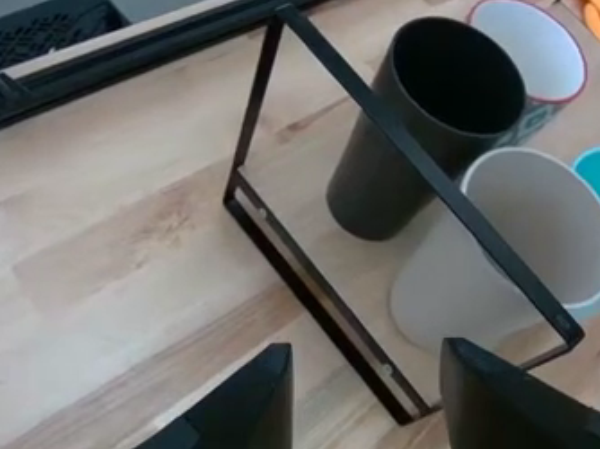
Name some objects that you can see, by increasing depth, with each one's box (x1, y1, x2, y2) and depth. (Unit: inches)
- black cup: [327, 18, 526, 241], 13.1 in
- black metal frame: [223, 5, 584, 426], 14.8 in

